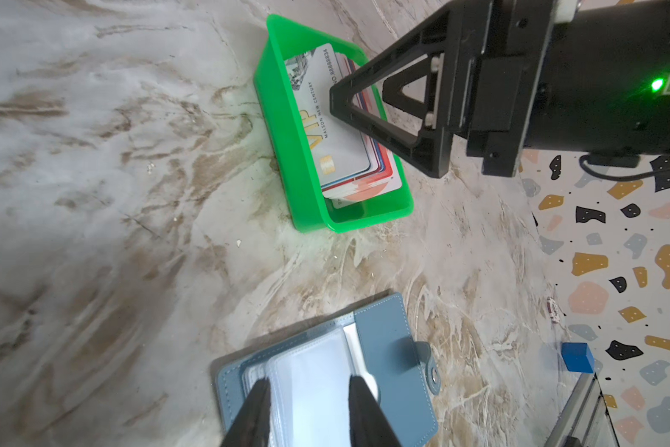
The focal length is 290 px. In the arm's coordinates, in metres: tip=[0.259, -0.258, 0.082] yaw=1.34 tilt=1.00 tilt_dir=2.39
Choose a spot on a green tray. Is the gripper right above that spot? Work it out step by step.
Green tray: at (293, 39)
Where the gripper would land: (229, 376)
Error right in the image: about 0.011 m
Error up in the image: about 0.193 m
Image right, in the arm's axes = (cos(yaw), sin(yaw)) = (cos(1.34), sin(1.34)) = (0.229, 0.973)
Image up, in the arm's axes = (-sin(yaw), cos(yaw)) = (-0.973, 0.229)
Move = error right * image right + error up * image up = 0.011 * (0.229, 0.973) + 0.193 * (-0.973, 0.229) = (-0.185, 0.055) m
Goal = tip + move = (0.259, -0.258) + (-0.185, 0.055) = (0.074, -0.203) m
Distance to move = sqrt((-0.185)^2 + 0.055^2) = 0.193 m
Lined up (within 0.02 m)? 0.193 >= 0.02, so no
